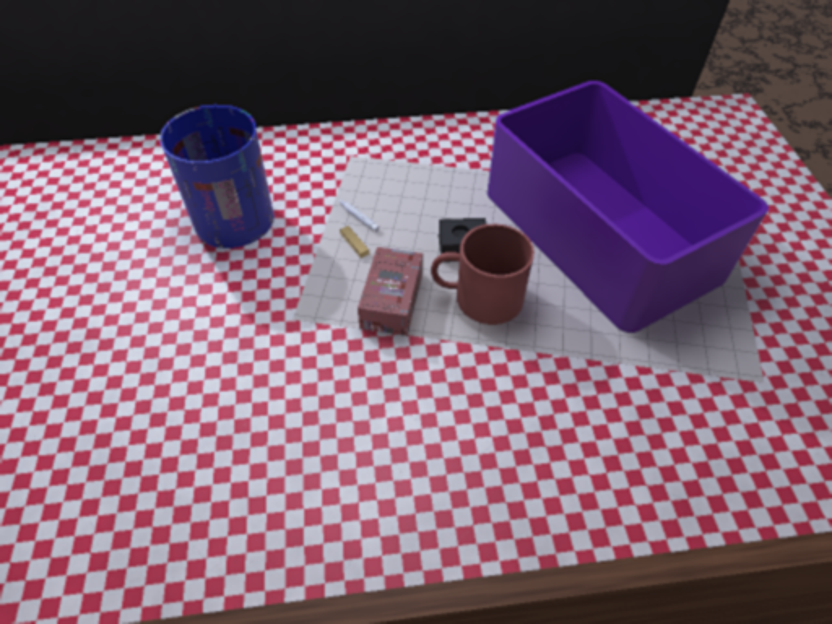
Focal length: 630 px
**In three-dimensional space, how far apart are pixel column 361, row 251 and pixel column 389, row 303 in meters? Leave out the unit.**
0.134

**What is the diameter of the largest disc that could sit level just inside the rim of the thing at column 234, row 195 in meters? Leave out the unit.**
0.119

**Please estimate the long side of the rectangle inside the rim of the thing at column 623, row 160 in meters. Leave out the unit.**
0.319

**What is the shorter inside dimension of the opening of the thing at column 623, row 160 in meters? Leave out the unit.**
0.185

